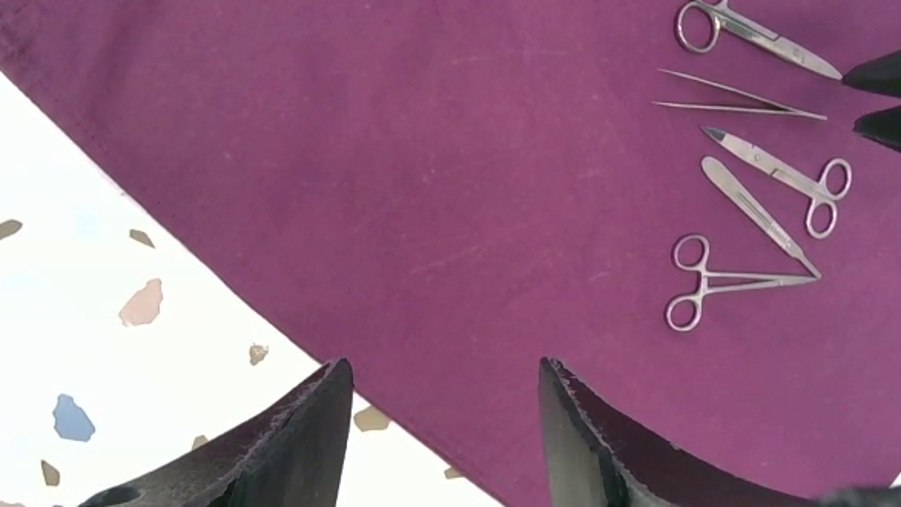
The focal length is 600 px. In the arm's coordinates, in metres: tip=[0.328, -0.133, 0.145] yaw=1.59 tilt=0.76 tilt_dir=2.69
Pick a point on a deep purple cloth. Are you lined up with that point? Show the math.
Deep purple cloth: pixel (375, 100)
Spot straight below the gripper: (343, 273)
Gap right in the picture ≈ 0.015 m
Gap up in the picture ≈ 0.075 m
Picture right, in the arm's axes = (cos(yaw), sin(yaw)) = (cos(1.59), sin(1.59)) = (-0.019, 1.000)
Picture up, in the arm's axes = (-sin(yaw), cos(yaw)) = (-1.000, -0.019)
Move = gap right * picture right + gap up * picture up = 0.015 * (-0.019, 1.000) + 0.075 * (-1.000, -0.019) = (-0.075, 0.014) m
Goal = tip + move = (0.328, -0.133) + (-0.075, 0.014) = (0.253, -0.119) m
Distance to move = sqrt((-0.075)^2 + 0.014^2) = 0.076 m
Lined up (within 0.02 m)? 0.076 >= 0.02, so no
